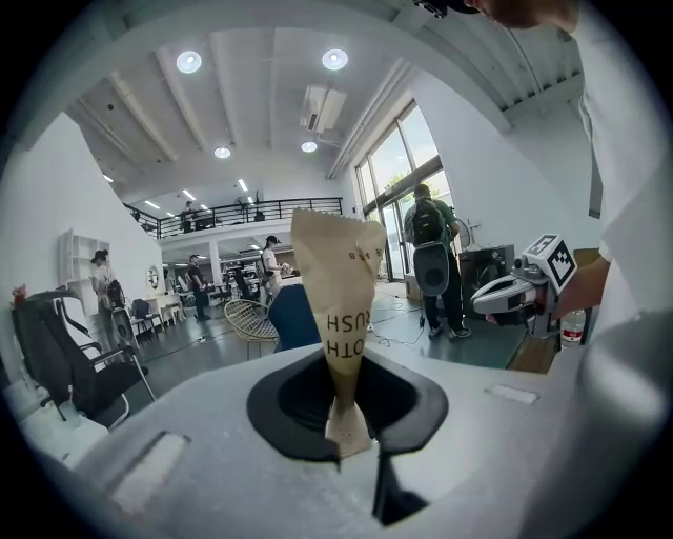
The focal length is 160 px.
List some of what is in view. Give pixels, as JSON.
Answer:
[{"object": "tan paper-wrapped toothbrush", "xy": [339, 306]}]

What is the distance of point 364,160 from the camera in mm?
5229

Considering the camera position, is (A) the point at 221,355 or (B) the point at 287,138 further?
(B) the point at 287,138

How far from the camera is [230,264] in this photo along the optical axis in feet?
18.442

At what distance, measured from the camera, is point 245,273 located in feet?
17.798

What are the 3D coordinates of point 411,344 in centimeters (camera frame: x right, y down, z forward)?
(76.3, 83.5, 146.8)

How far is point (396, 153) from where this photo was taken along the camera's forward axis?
3676mm

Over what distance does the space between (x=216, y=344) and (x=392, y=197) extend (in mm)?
5078

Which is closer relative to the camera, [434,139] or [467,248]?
[467,248]

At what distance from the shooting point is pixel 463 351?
44.12 inches

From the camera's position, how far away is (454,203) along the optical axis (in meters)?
2.283

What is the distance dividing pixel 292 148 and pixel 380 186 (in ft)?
12.732

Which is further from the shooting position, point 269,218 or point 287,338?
point 269,218

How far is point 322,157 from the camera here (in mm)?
6000

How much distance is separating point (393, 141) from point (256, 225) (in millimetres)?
5260

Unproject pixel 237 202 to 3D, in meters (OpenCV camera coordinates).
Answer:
(-4.016, -2.472, 5.400)

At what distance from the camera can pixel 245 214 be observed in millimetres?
5629

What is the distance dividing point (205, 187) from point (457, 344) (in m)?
8.424
